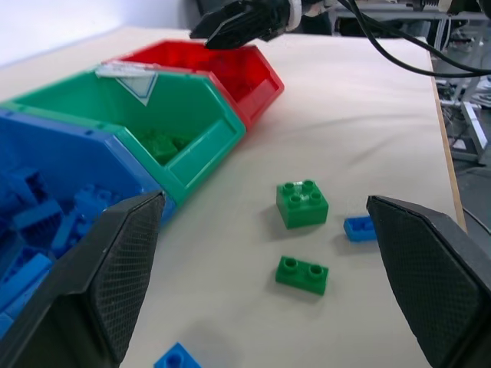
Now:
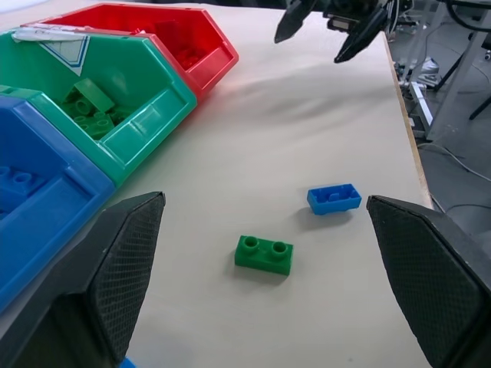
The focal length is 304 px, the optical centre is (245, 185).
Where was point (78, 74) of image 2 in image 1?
[145, 104]
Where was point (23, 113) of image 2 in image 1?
[111, 145]
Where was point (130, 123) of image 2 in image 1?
[189, 150]
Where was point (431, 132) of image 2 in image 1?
[485, 155]
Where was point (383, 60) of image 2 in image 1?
[427, 89]
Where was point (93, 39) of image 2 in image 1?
[160, 76]
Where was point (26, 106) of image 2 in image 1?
[114, 139]
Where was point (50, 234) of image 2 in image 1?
hidden
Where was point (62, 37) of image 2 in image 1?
[135, 74]
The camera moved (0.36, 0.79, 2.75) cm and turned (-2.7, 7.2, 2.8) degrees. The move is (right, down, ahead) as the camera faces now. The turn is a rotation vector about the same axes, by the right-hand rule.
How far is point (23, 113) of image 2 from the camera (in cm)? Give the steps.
Match in image 1: (111, 145)
Lens distortion: small
Without the rotation = (111, 145) rotated by (2.7, -7.2, -2.8) degrees = (59, 135)
Disparity in x = 59 - 23 = 36 px
Pixels from centre = 59 - 245 = -186 px
Depth = (focal length * move right - pixels from centre * move ahead) / disparity = (304 * 0.36 - (-186) * 2.75) / 36 = (109.44 - (-511.5)) / 36 = 620.94 / 36 = 17.2 cm
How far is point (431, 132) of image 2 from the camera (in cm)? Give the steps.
Match in image 1: (485, 155)
Lens distortion: too large to triangulate
Estimated depth: about 145.0 cm
